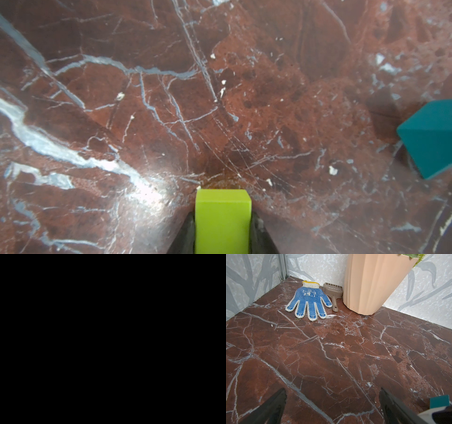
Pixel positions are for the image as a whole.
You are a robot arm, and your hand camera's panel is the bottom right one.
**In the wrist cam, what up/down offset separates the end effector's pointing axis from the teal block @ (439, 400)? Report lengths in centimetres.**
In the eye-in-hand camera, the up/down gap between the gripper's aim and the teal block @ (439, 400) is 11.5 cm down.

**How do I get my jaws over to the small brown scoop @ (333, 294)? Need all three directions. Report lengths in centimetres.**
I can touch the small brown scoop @ (333, 294) with my fingertips by moving 1.0 cm right, 6.4 cm up and 37.2 cm forward.

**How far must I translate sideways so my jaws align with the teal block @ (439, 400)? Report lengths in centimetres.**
The left/right displacement of the teal block @ (439, 400) relative to the tool tip is 23.1 cm right.

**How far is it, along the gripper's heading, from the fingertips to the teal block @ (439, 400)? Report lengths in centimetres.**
Looking down the gripper's axis, the fingertips are behind the teal block @ (439, 400) by 6.2 cm.

